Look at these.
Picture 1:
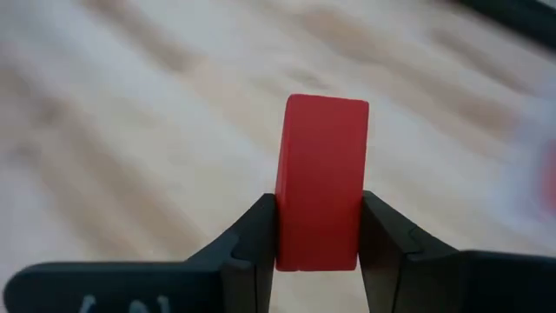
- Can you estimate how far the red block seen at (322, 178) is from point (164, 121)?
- 9.4 inches
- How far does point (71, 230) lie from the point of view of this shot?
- 10.8 inches
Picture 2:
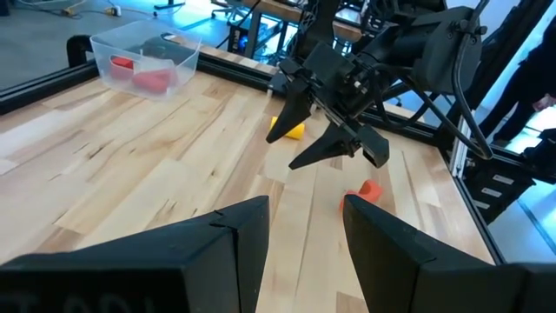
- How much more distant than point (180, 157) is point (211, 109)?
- 5.1 inches
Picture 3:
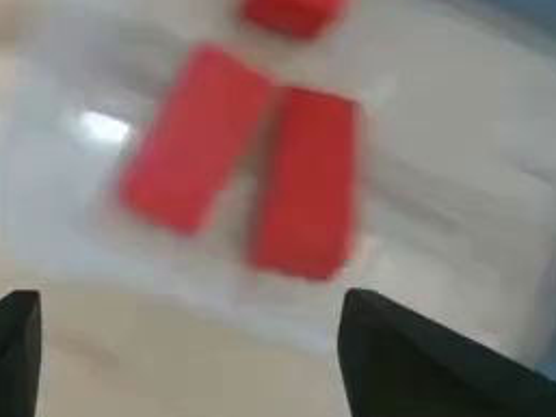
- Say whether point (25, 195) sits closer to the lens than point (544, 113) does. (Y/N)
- Y
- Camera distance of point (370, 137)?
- 10.4 inches
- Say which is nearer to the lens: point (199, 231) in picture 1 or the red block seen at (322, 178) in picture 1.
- The red block seen at (322, 178) in picture 1
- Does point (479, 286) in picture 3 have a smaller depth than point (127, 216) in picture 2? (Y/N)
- Y
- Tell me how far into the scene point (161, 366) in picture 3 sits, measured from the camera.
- 9.5 inches
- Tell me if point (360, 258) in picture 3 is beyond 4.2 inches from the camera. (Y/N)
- Y
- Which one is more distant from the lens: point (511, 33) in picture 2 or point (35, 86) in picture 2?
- Point (511, 33) in picture 2
